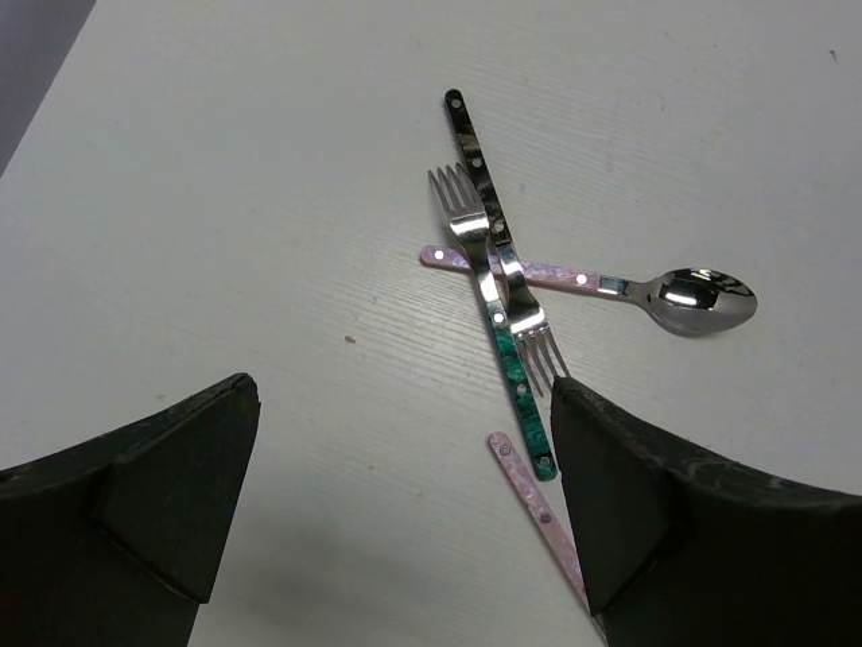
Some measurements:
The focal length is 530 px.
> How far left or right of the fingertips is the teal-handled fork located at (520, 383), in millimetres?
65 to the right
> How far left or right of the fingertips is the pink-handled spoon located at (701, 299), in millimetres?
176 to the right
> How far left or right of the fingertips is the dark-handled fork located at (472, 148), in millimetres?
37 to the right
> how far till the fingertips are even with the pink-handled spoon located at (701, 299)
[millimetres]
137
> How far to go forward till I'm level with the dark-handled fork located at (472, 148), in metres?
0.228
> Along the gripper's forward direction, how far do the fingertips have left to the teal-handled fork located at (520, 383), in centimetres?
9.8
